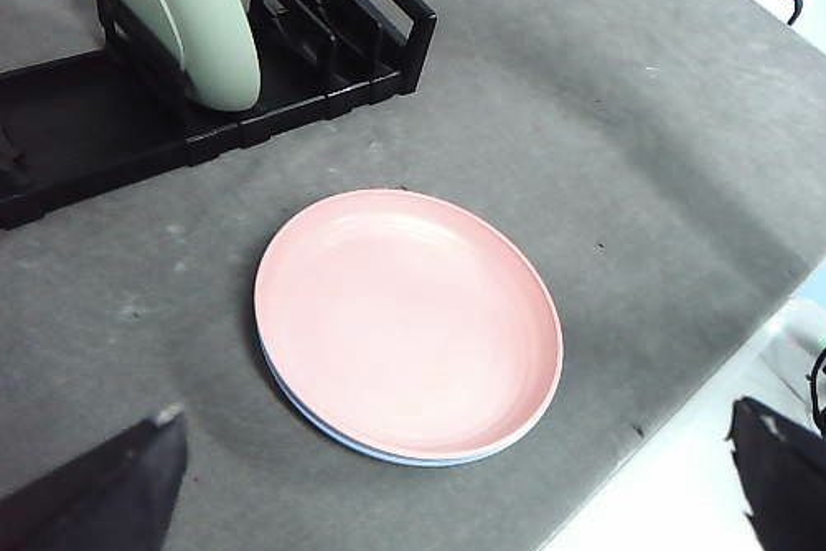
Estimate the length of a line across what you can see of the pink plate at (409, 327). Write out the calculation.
Actual span ~ 20.1 cm
Opposite edges: (274, 237), (542, 412)
Apparent span = sqrt((542 - 274)**2 + (412 - 237)**2) = 320 px
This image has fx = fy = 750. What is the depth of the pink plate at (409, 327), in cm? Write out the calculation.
Depth = focal length * actual span / apparent span = 750 * 20.1 / 320 = 47.1 cm
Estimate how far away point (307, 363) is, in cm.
45.3
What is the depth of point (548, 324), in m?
0.51
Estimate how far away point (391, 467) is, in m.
0.44
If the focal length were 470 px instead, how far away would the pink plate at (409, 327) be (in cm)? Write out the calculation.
Depth = focal length * actual span / apparent span = 470 * 20.1 / 320 = 29.5 cm
